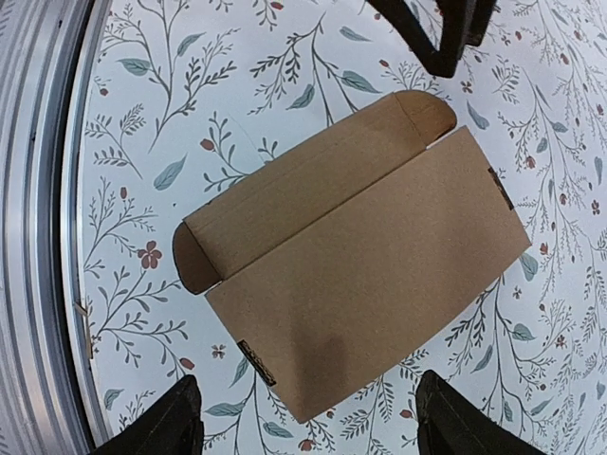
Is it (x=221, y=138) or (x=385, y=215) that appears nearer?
(x=385, y=215)

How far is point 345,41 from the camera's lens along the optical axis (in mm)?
226

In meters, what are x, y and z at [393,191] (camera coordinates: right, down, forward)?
(0.047, -0.019, 0.168)

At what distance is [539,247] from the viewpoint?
23.2cm

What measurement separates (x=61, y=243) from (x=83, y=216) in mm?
46

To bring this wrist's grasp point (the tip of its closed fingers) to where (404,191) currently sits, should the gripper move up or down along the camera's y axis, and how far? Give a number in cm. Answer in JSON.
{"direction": "up", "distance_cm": 7.1}

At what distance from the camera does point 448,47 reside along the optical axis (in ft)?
0.412

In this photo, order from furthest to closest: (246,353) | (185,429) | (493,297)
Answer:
(493,297) → (246,353) → (185,429)

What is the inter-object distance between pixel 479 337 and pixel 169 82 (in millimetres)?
312

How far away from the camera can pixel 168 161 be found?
0.210 m

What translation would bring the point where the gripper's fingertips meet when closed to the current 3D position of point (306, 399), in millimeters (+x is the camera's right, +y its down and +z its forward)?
(0, 42, 65)

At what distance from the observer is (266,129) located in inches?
8.53

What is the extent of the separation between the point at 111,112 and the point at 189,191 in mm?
94

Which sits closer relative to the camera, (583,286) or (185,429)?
(185,429)

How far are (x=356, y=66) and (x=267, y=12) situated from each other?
0.282ft

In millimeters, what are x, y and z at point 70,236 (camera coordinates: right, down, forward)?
(-189, 9, 214)

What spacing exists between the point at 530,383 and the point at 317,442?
7.95 inches

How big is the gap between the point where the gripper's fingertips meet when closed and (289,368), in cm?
7.0

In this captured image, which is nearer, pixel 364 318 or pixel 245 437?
pixel 364 318

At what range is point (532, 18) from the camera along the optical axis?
0.250 m

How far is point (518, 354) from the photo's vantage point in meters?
0.225

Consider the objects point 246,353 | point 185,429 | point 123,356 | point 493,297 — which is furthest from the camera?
point 493,297

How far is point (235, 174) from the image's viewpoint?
0.213 metres

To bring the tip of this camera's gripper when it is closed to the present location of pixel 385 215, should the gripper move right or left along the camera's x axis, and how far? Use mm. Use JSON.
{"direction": "right", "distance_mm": 41}

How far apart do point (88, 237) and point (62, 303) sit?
7.5 centimetres

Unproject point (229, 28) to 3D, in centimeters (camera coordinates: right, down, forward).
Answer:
(-5.9, -15.6, 21.9)

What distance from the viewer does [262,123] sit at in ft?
0.711
